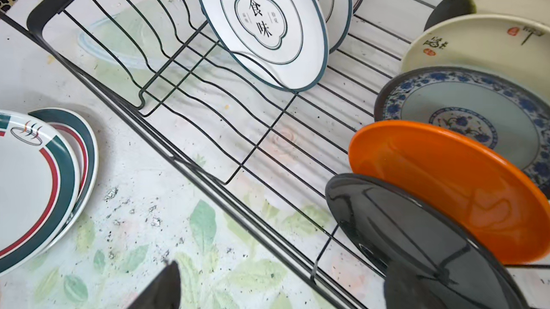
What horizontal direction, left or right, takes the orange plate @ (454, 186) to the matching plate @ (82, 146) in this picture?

left

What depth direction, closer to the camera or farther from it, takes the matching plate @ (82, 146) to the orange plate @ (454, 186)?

closer

